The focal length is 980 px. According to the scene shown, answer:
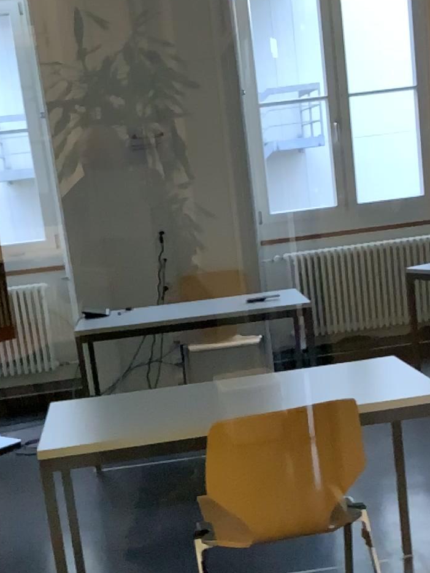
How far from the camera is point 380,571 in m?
3.29

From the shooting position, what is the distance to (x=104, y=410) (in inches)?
117

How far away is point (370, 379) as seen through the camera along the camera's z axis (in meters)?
2.89

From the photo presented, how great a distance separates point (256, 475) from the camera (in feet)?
8.31

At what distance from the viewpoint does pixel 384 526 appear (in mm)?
3496

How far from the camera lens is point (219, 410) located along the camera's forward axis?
114 inches

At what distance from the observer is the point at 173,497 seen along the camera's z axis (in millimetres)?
4473
